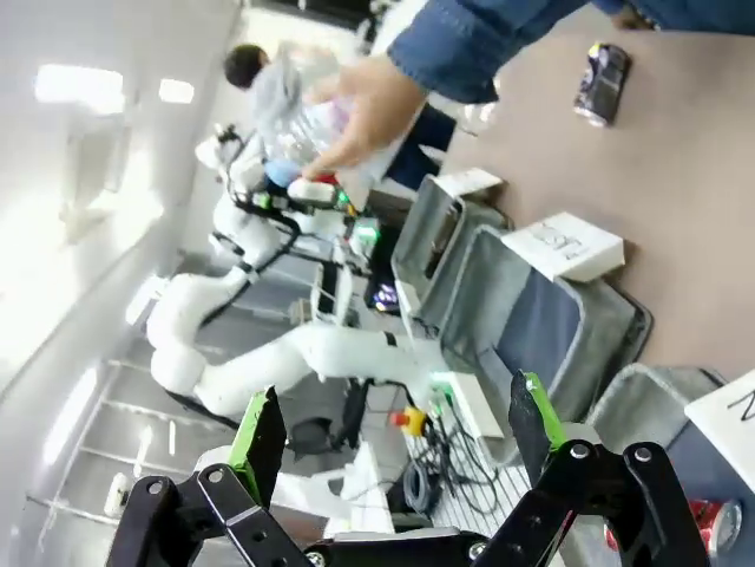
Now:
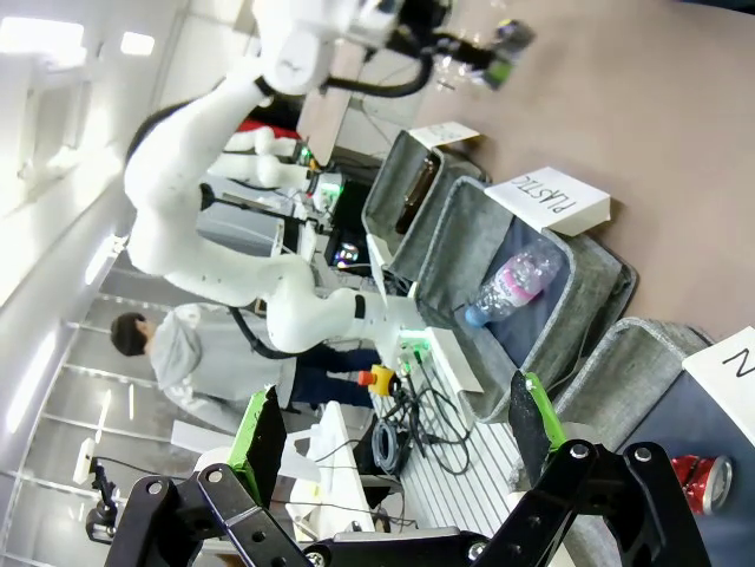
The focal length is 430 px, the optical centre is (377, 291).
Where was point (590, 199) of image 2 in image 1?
[603, 244]
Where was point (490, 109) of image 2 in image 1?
[512, 157]
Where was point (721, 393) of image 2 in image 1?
[723, 439]
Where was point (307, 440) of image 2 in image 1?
[341, 479]
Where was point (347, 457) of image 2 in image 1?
[379, 497]
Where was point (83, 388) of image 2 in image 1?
[122, 423]
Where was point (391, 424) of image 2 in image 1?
[422, 465]
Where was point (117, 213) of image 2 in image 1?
[159, 255]
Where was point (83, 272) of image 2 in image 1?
[124, 312]
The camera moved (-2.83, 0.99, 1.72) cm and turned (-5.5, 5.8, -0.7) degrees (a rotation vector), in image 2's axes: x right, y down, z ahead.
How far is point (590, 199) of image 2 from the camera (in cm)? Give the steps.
In image 1: (603, 244)
Lens distortion: too large to triangulate
Depth ≈ 42.1 cm
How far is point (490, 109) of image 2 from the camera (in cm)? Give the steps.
In image 1: (512, 157)
Lens distortion: too large to triangulate
Depth ≈ 71.0 cm
